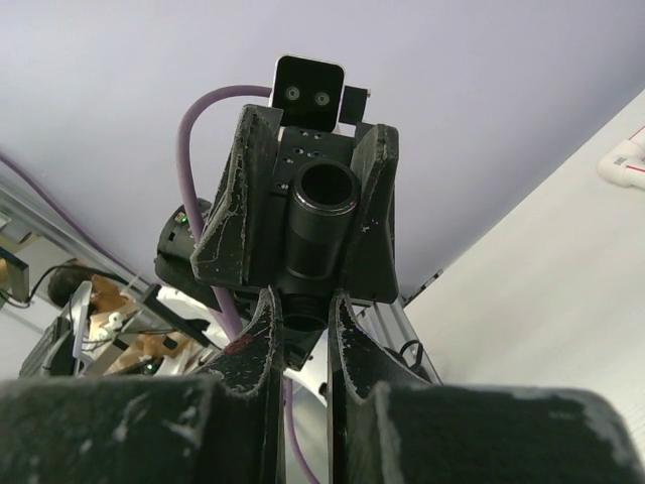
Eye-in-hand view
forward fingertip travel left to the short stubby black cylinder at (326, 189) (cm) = 1.4
